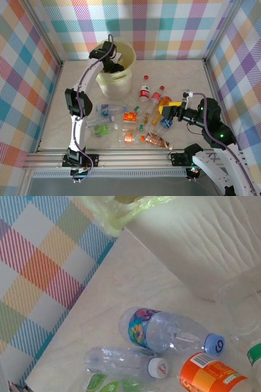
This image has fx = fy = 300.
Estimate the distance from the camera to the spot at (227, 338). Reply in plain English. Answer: 45.6cm or so.
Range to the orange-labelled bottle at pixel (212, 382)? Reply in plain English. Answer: 36.5cm, roughly.
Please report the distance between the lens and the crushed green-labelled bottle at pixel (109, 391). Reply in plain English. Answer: 47.3cm, roughly.
